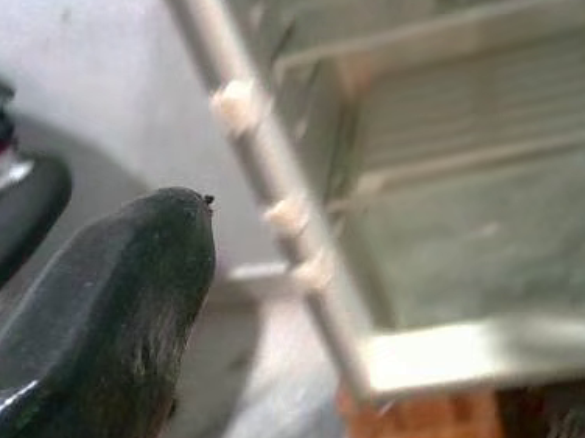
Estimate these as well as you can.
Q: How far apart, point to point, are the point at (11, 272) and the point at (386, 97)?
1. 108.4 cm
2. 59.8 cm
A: 2
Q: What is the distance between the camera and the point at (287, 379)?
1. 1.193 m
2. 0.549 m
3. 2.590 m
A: 1
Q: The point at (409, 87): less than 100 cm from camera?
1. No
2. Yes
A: 2
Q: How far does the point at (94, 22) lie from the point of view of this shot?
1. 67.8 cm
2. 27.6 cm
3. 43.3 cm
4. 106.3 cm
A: 4
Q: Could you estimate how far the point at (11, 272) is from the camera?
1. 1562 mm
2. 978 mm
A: 2
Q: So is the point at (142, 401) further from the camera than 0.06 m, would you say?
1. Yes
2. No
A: 1
